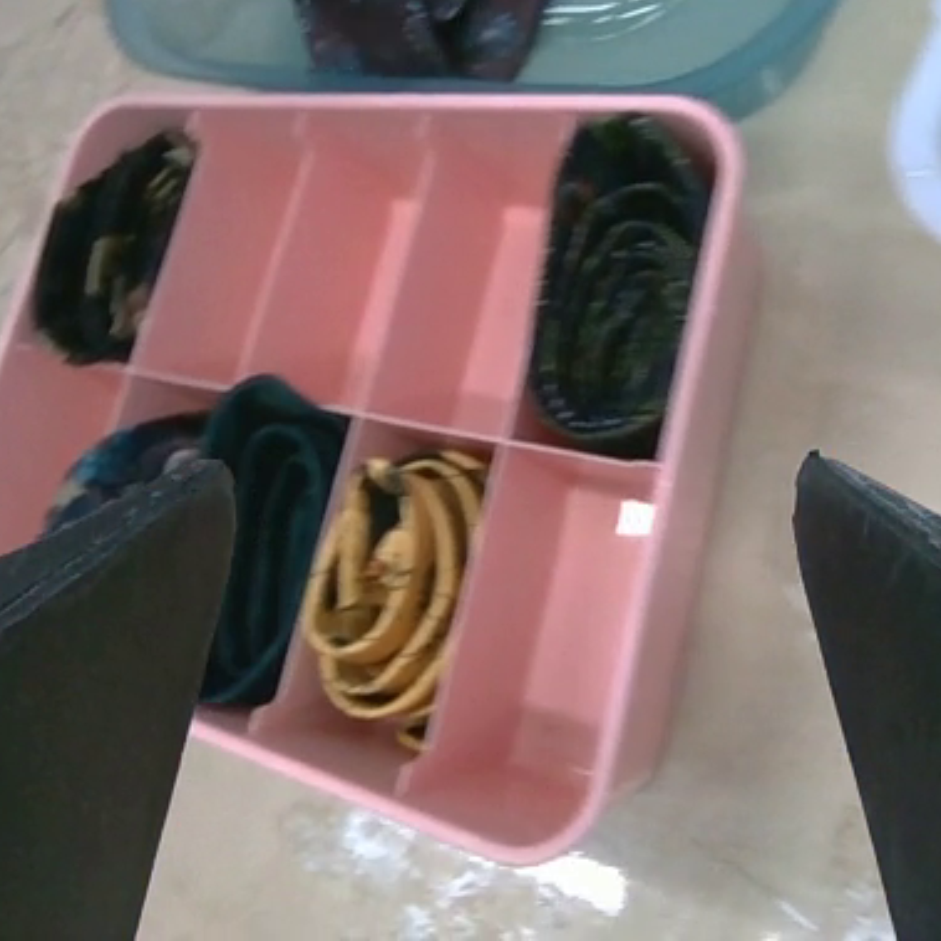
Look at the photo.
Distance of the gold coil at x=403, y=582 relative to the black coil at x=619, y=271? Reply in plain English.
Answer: Estimated: 0.123 m.
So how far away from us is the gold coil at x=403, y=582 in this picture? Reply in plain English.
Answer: Somewhere near 0.313 m.
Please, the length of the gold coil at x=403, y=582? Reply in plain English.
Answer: Probably 0.091 m.
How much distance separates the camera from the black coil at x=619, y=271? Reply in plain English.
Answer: Depth: 0.325 m.
